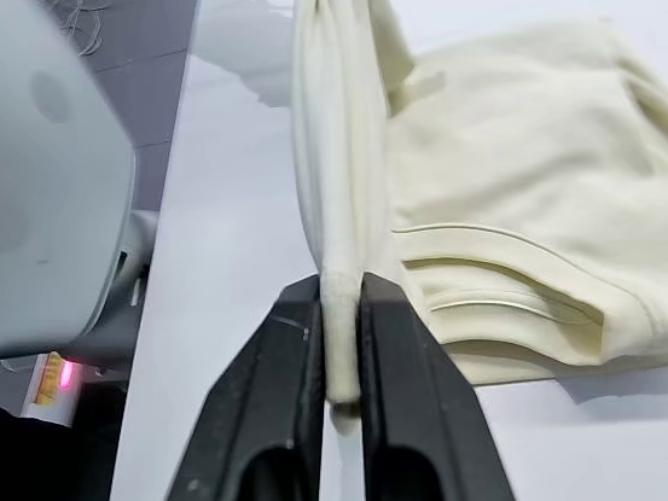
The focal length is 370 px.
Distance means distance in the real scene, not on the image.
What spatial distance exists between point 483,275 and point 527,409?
59 mm

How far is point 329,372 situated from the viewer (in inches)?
2.92

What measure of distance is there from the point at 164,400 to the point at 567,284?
199mm

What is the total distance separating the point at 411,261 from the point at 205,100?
0.687 feet

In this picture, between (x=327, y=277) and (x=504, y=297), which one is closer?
(x=327, y=277)

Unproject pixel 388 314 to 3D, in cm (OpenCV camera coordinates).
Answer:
(1.1, 1.3, 7.2)

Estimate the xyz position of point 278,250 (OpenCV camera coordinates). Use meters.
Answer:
(-0.032, 0.000, 0.215)

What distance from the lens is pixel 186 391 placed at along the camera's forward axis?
0.190 m

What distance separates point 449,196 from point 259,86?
0.172 metres

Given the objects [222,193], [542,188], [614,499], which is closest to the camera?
[614,499]

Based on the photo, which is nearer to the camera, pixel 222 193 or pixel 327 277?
pixel 327 277

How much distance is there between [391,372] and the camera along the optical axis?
0.202ft

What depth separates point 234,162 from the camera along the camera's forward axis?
25.2cm

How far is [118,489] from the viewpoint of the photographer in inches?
6.95

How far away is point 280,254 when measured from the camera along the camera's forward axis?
0.213 metres

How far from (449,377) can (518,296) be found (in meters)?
0.112

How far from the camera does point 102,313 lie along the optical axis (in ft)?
0.686

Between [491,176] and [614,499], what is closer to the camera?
[614,499]

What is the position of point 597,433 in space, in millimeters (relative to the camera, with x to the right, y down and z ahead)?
(105, 73, 141)

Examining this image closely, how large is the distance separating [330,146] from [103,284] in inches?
6.48

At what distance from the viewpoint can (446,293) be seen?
0.165 meters

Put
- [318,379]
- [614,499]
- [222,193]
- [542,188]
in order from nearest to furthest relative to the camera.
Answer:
[318,379] → [614,499] → [542,188] → [222,193]

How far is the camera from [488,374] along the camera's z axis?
6.05 inches
